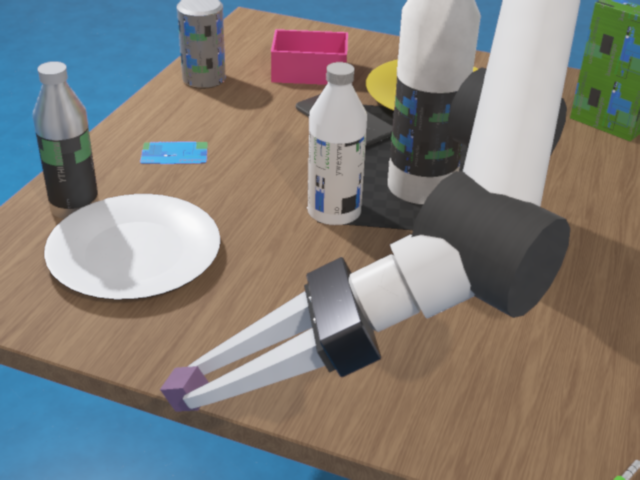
Teleop here, how wide is the bin so I can set the jaws in feet? Return JSON.
Answer: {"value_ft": 0.4}
Using depth, how far is the cube at [183, 386] from the card at [174, 153] in feet? Return JSON.
Answer: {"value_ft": 1.8}
Which lies at a shorter distance from the camera: the bin or the cube at [183, 386]? Return JSON.
Answer: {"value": "cube"}
Find the depth of the card. (Unit: feet) Return JSON.
Answer: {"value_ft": 4.0}
